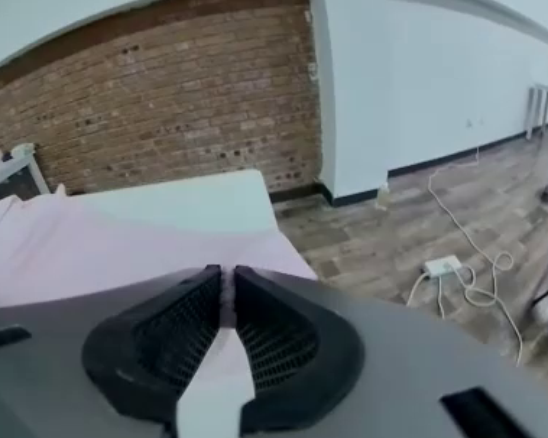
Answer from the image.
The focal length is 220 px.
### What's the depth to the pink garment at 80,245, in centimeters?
24.3 centimeters

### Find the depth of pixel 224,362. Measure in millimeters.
157 millimeters

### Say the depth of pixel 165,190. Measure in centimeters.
35.7 centimeters

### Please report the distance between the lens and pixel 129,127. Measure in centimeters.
107.1 centimeters

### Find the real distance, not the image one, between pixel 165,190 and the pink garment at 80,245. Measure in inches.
6.7 inches

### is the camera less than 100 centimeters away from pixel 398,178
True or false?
False

